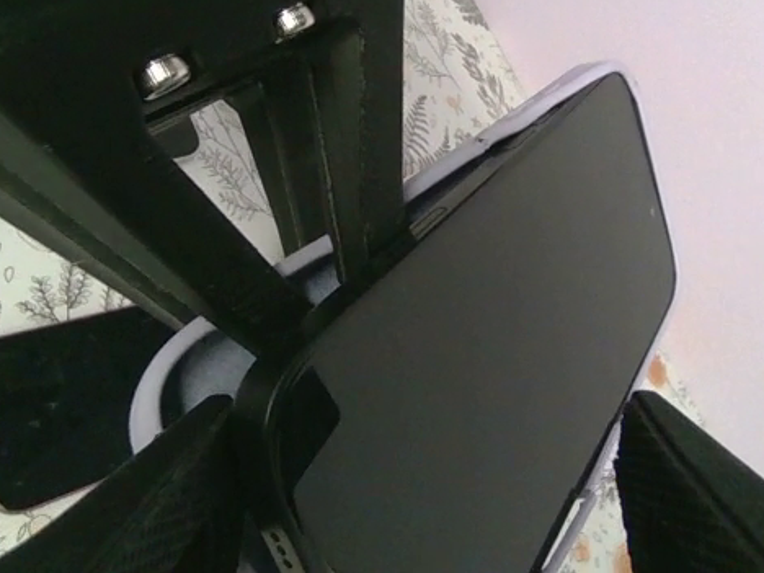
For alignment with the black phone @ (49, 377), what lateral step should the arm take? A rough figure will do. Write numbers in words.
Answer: left one hundred sixty-six millimetres
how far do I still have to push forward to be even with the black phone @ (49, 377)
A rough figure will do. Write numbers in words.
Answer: one hundred fifty-seven millimetres
